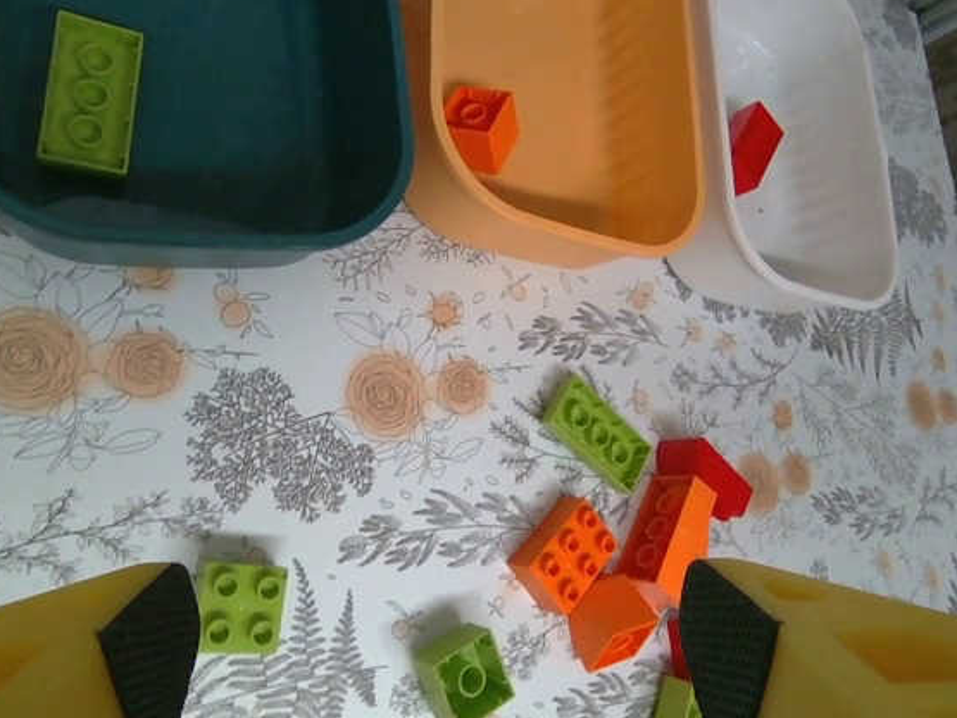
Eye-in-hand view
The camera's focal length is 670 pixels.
> If the robot kept only the right half of the image, would the red brick located at [754, 145] still be visible?
yes
> To centre the red brick located at [754, 145] in view, should the wrist camera pan right or left?
right
> Would the test x > width / 2 evaluate to true for the teal tub located at [211, 140]?
no
